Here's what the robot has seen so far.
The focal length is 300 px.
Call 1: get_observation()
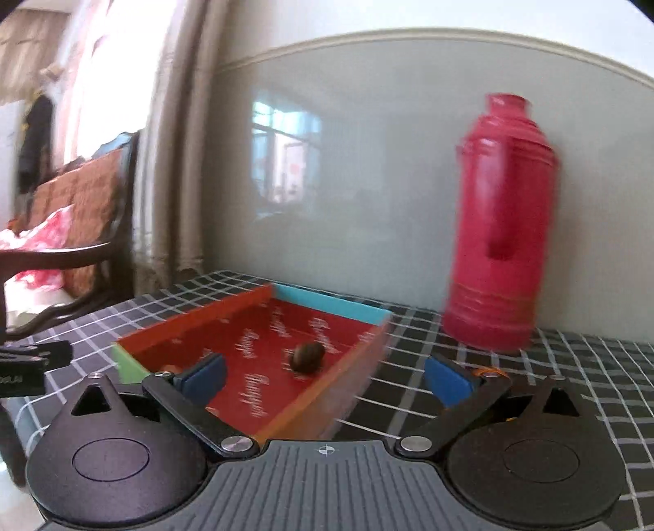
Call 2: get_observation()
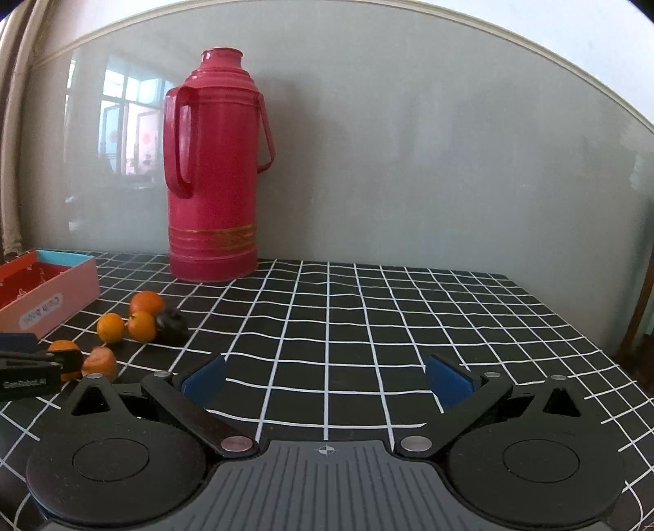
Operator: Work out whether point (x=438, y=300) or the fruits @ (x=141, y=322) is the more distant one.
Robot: point (x=438, y=300)
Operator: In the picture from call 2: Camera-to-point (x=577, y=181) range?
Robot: 52.2 cm
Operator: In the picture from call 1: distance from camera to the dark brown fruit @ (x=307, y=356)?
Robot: 29.8 cm
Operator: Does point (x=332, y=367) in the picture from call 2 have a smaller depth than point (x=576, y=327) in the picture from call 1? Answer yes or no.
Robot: yes
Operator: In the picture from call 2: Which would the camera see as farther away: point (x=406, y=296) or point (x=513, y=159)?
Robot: point (x=513, y=159)
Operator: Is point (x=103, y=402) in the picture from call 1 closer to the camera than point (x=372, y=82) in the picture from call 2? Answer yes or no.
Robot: yes
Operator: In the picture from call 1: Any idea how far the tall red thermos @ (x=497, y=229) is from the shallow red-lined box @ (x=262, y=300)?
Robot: 30.8 cm
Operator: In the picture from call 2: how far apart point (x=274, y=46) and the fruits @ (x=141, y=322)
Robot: 51.6 cm
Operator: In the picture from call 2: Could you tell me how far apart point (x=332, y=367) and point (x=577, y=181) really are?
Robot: 72.2 cm
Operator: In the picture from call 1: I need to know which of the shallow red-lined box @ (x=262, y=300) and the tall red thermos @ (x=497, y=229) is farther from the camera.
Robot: the shallow red-lined box
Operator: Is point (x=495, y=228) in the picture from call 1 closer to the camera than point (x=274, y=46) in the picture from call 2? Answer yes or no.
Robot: yes
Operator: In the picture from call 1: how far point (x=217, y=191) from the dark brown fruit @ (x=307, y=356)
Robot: 57.1 cm
